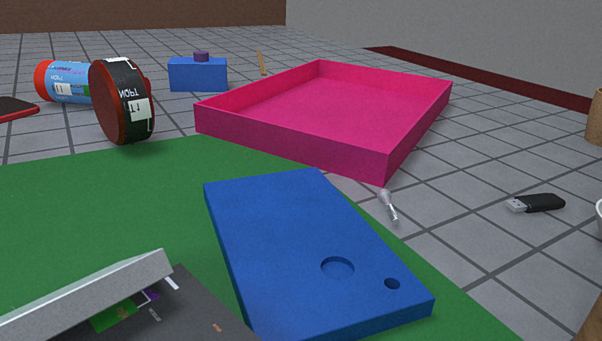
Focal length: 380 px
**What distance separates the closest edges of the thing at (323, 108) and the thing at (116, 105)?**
Roughly 5.1cm.

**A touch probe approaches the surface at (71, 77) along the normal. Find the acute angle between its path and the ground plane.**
Roughly 32°.

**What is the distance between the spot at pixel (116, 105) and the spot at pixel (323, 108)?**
Roughly 26.5cm.

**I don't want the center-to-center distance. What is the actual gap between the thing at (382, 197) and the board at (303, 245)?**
Roughly 2.6cm.

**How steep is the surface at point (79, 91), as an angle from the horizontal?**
Roughly 87°.

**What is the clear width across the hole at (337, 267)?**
Roughly 2.0cm.

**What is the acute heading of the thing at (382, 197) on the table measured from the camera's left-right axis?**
Roughly 87°.

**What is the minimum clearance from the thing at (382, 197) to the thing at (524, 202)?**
Roughly 9.7cm.

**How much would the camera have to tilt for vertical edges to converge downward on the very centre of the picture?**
Roughly 62°.

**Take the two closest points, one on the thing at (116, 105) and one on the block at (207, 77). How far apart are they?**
Roughly 13.7cm.

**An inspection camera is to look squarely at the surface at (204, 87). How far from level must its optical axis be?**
Roughly 0°.

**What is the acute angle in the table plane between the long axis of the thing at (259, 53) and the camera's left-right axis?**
Roughly 82°.

